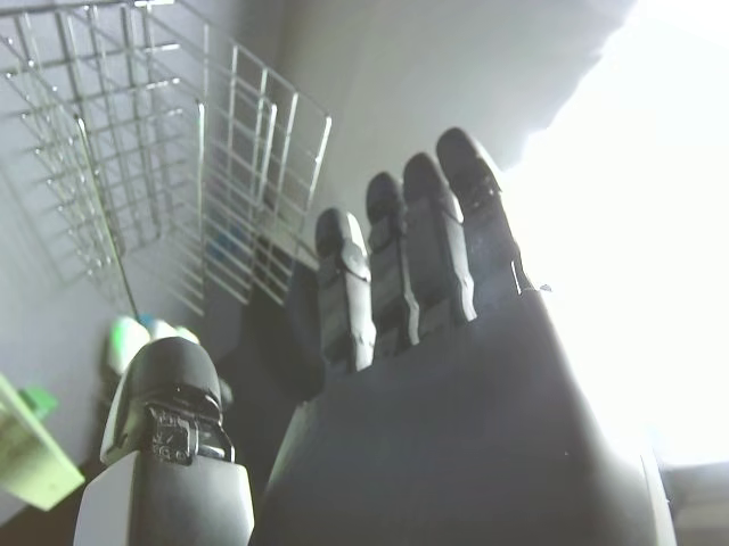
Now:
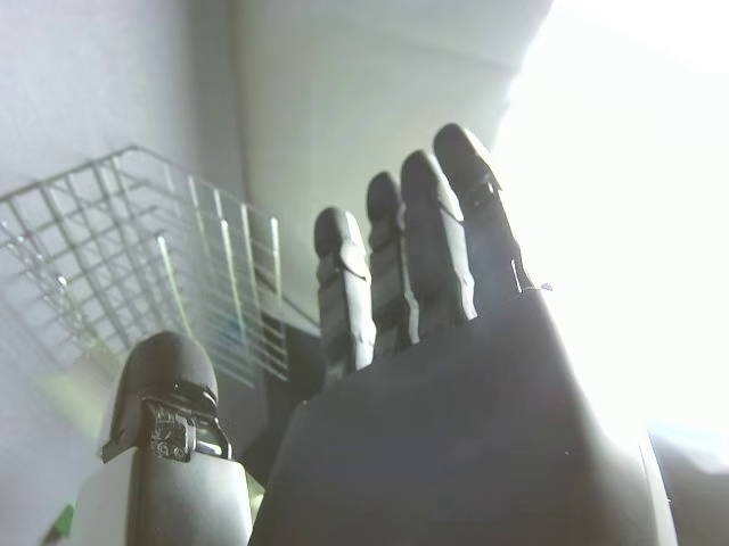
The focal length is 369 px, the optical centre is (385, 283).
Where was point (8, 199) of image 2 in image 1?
[16, 15]
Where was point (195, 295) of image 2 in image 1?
[197, 192]
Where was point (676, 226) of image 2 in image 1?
[712, 234]
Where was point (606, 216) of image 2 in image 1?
[650, 208]
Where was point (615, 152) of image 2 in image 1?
[686, 144]
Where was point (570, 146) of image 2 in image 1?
[644, 124]
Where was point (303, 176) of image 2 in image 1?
[346, 87]
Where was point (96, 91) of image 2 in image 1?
out of view
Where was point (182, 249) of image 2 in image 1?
[196, 136]
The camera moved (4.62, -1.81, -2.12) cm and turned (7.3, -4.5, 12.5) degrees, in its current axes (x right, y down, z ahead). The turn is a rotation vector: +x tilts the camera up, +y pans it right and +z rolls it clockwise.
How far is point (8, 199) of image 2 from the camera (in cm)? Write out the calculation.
Match in image 1: (16, 15)
Lens distortion: too large to triangulate
Depth ≈ 24.3 cm
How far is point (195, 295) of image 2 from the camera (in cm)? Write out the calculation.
Match in image 1: (197, 192)
Lens distortion: small
With the camera's turn undone = (197, 192) rotated by (-7.3, 4.5, -12.5) degrees = (225, 280)
Parallax in x = 225 - 195 = 30 px
Pixels from centre = 225 - 385 = -160 px
Depth = (focal length * move right - pixels from centre * move ahead) / parallax = (369 * 4.62 - (-160) * (-2.12)) / 30 = (1704.78 - 339.2) / 30 = 1365.58 / 30 = 45.5 cm
